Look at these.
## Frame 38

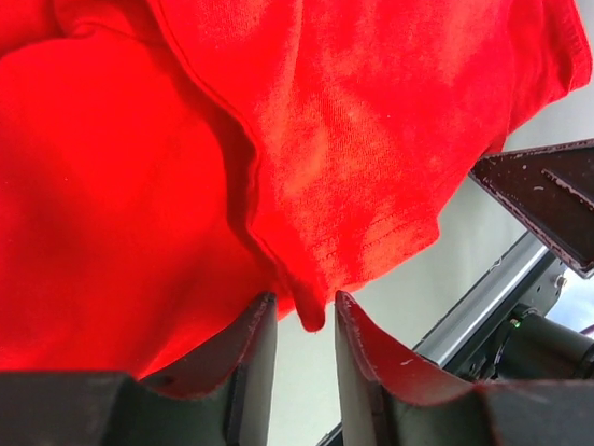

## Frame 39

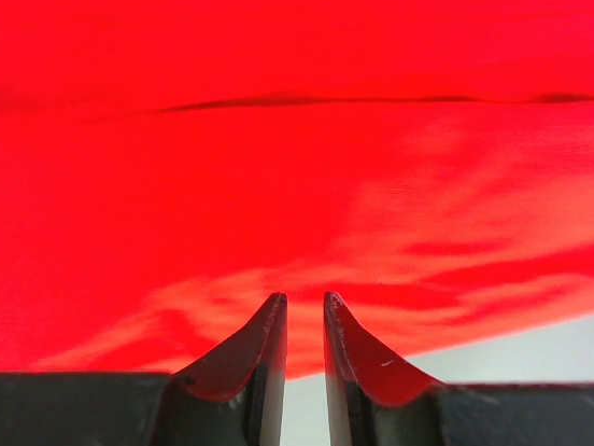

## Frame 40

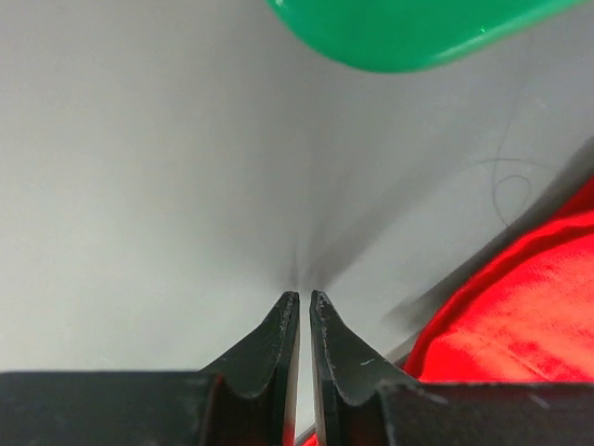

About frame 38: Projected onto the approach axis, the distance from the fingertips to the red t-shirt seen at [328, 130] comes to 41 mm.
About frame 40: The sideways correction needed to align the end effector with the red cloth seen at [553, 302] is 84 mm to the right.
